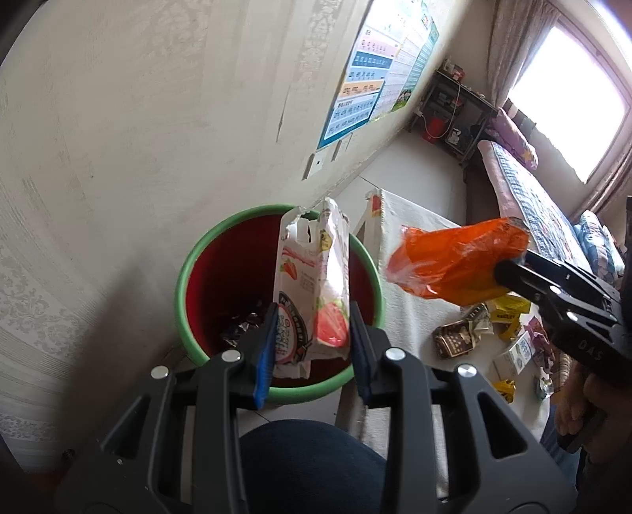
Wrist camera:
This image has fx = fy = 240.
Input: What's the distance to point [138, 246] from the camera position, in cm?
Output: about 26.4 centimetres
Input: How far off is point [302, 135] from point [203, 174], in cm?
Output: about 27.3 centimetres
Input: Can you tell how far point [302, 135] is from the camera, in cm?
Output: about 49.9 centimetres
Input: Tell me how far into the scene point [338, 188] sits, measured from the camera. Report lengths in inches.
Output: about 43.6 inches
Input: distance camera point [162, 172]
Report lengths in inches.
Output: about 9.3 inches
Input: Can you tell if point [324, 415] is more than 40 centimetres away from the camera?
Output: yes
